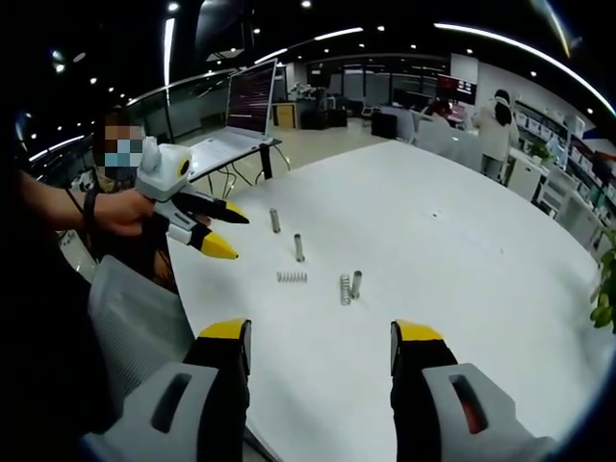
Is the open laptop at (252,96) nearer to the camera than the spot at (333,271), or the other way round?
spot at (333,271)
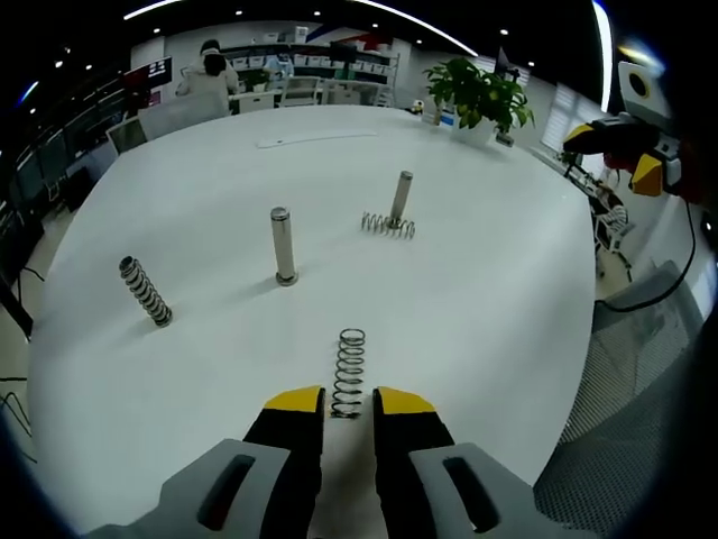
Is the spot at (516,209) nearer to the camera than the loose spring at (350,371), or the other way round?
loose spring at (350,371)
